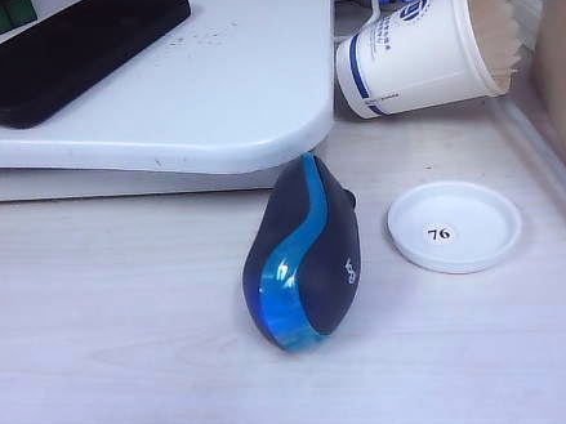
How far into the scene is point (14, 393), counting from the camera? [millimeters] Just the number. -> 260
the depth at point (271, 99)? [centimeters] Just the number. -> 31.2
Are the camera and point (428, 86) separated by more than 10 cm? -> yes
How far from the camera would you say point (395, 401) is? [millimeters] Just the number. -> 232
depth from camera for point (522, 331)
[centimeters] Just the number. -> 24.9
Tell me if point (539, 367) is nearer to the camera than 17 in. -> yes
